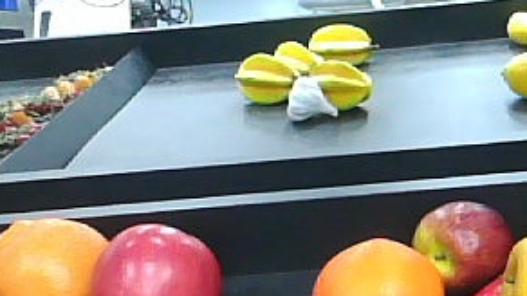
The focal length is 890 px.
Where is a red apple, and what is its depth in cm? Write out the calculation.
Position in the image: (157, 289)
Endpoints: (92, 287), (221, 287)
Apparent size = 221 - 92 = 129 px
Real size ≈ 9.4 cm
Distance from the camera = focal length · real size / apparent size = 890 · 9.4 / 129 = 64.9 cm
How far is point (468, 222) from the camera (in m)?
0.702
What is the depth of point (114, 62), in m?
1.575
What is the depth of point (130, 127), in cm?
126.9
